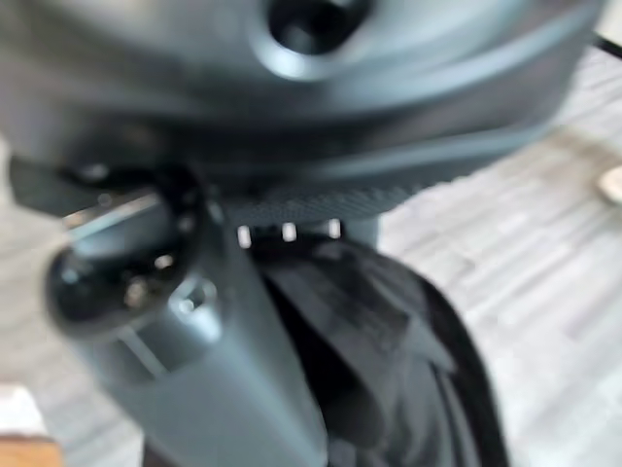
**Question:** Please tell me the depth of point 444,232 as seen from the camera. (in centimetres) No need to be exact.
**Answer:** Point 444,232 sits about 89 centimetres away.

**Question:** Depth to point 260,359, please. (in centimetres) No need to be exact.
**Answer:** That's 7 centimetres.

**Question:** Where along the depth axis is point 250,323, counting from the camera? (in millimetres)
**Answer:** Maybe 65 millimetres.

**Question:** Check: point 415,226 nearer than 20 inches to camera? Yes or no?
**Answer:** No.

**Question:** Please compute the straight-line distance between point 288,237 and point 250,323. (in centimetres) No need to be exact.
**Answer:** I get 8 centimetres.

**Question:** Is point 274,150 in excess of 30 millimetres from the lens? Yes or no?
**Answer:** Yes.

